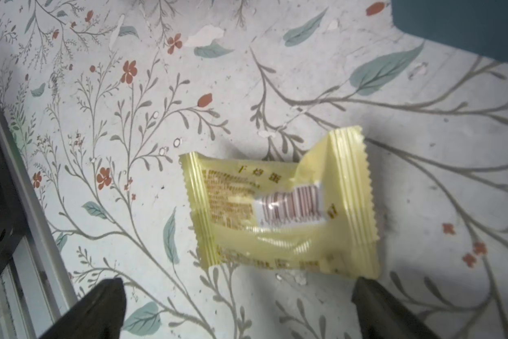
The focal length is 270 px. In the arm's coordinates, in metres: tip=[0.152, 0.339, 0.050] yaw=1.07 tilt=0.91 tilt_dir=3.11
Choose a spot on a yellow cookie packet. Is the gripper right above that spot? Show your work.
Yellow cookie packet: pixel (277, 214)
Where the gripper would land: (279, 282)
Error right in the picture ~ 0.012 m
Error up in the picture ~ 0.026 m
Picture right, in the arm's axes = (cos(yaw), sin(yaw)) = (cos(1.07), sin(1.07)) = (0.480, 0.877)
Picture up, in the arm's axes = (-sin(yaw), cos(yaw)) = (-0.877, 0.480)
Move = error right * picture right + error up * picture up = 0.012 * (0.480, 0.877) + 0.026 * (-0.877, 0.480) = (-0.017, 0.023) m
Target = tip + move = (0.152, 0.339) + (-0.017, 0.023) = (0.135, 0.362) m
Length of the move = sqrt((-0.017)**2 + 0.023**2) = 0.029 m
Lined up (within 0.02 m)? 0.029 >= 0.02, so no
